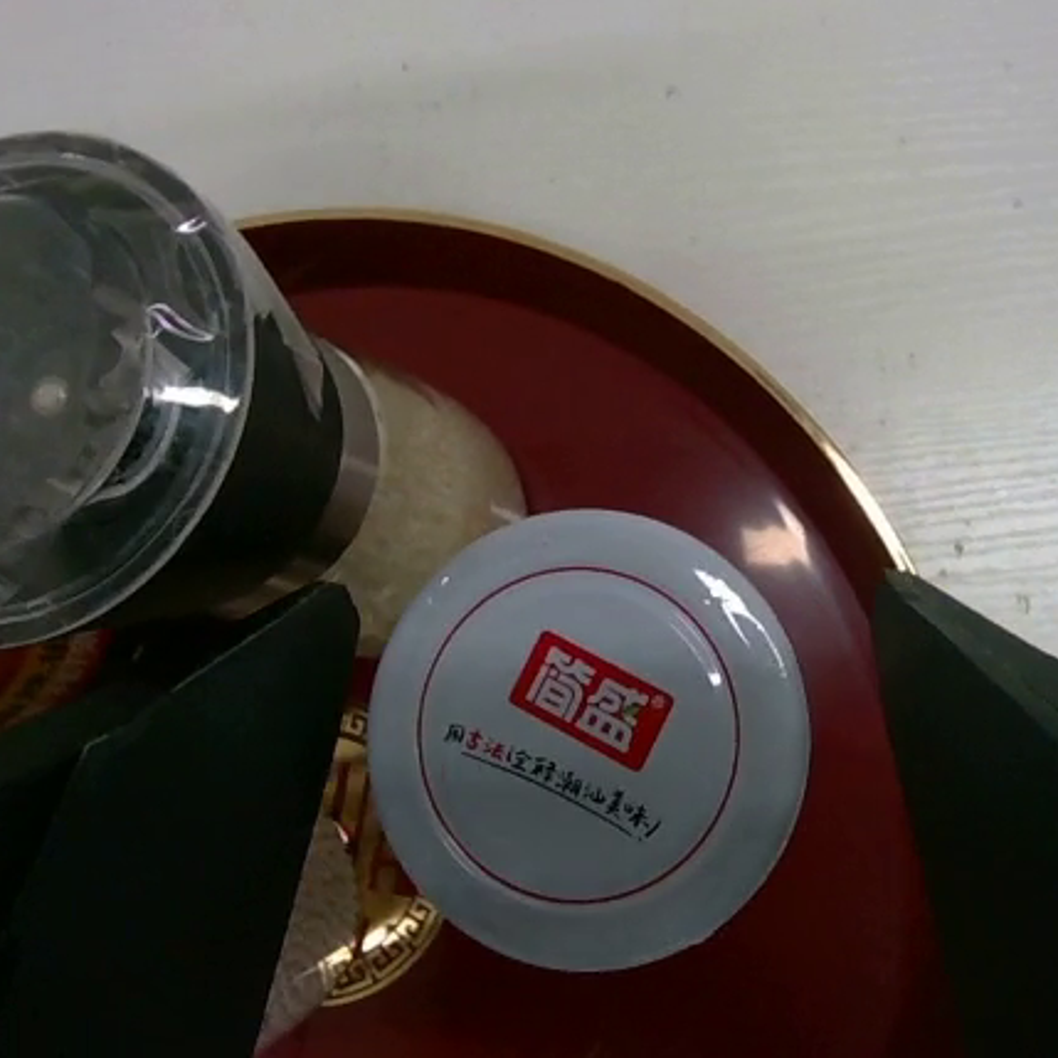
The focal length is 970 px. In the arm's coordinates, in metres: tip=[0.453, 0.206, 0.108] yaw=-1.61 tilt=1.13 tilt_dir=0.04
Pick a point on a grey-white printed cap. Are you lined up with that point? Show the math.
Grey-white printed cap: pixel (583, 733)
Going straight down, the gripper lands at: (610, 600)
Error right in the image ≈ 0.000 m
Error up in the image ≈ -0.020 m
Image right, in the arm's axes = (cos(yaw), sin(yaw)) = (cos(-1.61), sin(-1.61)) = (-0.039, -0.999)
Image up, in the arm's axes = (-sin(yaw), cos(yaw)) = (0.999, -0.039)
Move = error right × image right + error up × image up = 0.000 × (-0.039, -0.999) + (-0.020) × (0.999, -0.039) = (-0.020, 0.001) m
Goal = tip + move = (0.453, 0.206) + (-0.020, 0.001) = (0.433, 0.207) m
Length of the move = √((-0.020)² + 0.001²) = 0.02002 m
Lined up (within 0.02 m)? 0.02002 ≥ 0.02, so no
